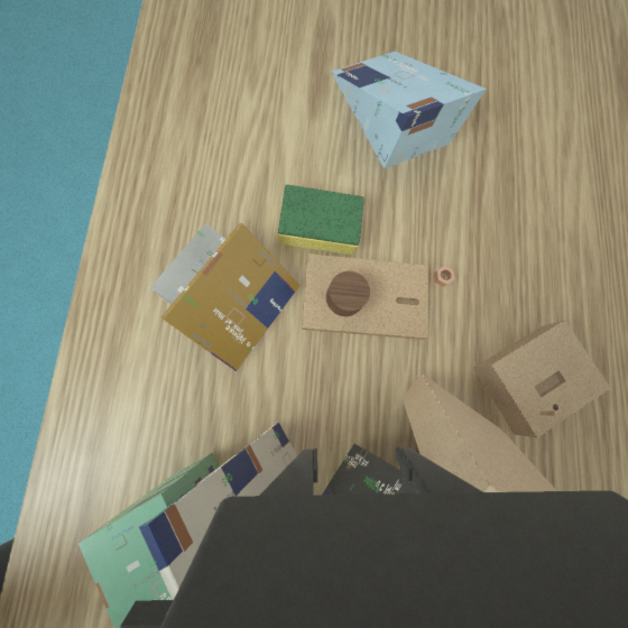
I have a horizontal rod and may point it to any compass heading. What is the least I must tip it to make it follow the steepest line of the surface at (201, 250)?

0°.

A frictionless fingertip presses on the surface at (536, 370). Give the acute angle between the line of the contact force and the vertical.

0°.

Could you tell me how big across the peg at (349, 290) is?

42 mm.

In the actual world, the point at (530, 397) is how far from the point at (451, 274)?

150 mm.

